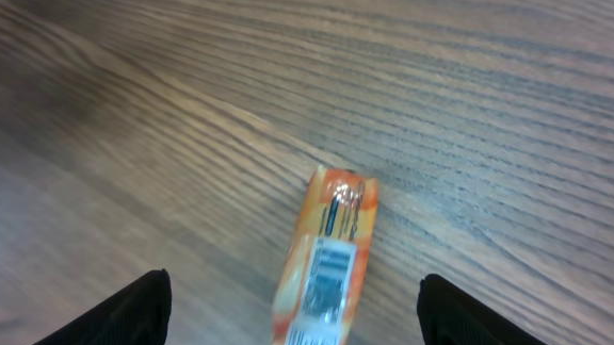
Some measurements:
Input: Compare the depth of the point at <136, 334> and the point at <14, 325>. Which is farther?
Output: The point at <14, 325>
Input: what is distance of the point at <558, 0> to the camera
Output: 7.2in
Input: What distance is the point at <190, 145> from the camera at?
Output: 7.8in
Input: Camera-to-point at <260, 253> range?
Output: 7.2in
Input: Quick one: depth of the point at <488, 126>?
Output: 7.0in
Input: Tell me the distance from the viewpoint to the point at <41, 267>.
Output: 7.8in
